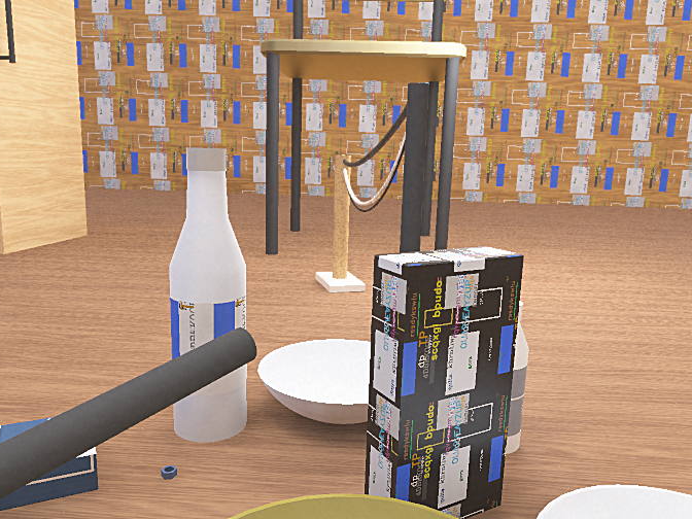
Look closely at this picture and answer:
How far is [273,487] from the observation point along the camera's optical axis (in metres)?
0.389

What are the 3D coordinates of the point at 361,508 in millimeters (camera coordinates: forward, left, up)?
(307, -9, -137)

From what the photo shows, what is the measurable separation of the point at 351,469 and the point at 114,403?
0.203 meters

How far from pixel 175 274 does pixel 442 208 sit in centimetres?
86.5

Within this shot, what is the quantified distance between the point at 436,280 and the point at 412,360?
0.047 metres

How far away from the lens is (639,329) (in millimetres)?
784

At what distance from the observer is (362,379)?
558 millimetres

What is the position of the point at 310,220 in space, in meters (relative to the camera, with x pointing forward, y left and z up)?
(1.884, 0.120, 0.131)

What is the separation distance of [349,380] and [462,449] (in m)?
0.223

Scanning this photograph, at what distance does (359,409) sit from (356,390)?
0.100 metres

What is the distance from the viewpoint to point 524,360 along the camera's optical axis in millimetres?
433

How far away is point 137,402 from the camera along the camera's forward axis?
278mm

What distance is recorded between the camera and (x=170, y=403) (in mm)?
294

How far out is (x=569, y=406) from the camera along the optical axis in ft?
1.743

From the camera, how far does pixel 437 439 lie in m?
0.334

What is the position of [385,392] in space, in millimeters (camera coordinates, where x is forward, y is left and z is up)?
(328, -23, -78)

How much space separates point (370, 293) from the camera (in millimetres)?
931

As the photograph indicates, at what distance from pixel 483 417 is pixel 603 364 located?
36.2 centimetres
